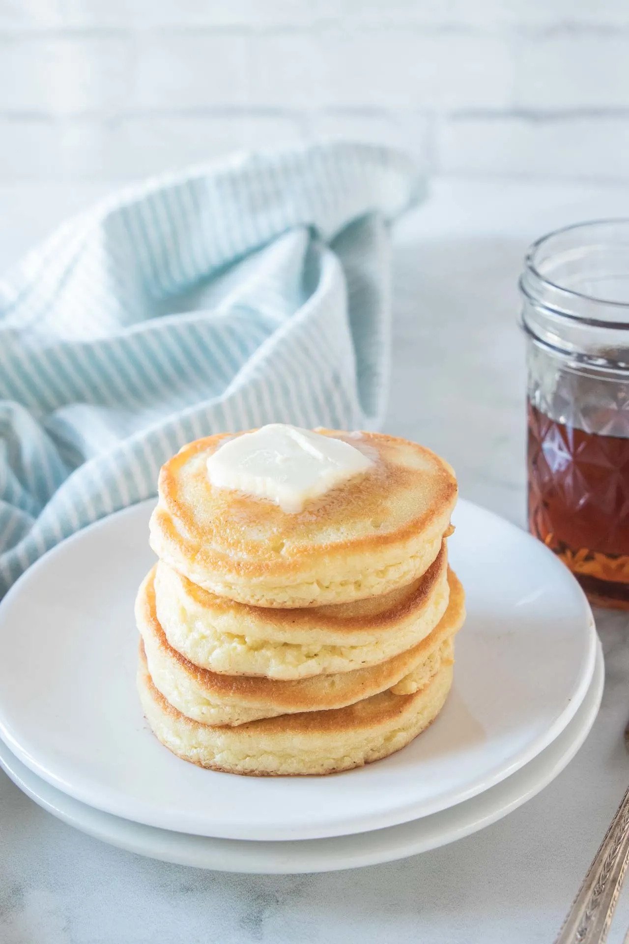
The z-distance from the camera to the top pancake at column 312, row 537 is 44.3 cm.
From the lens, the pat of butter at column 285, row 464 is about 46.6 cm away.
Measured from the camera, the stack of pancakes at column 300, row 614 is 44.3 cm away.
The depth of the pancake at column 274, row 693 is 44.6 cm.
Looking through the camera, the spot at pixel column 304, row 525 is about 44.7 cm away.
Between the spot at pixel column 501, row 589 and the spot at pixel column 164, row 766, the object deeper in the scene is the spot at pixel column 501, row 589.
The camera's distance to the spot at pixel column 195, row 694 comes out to 45.3 cm.
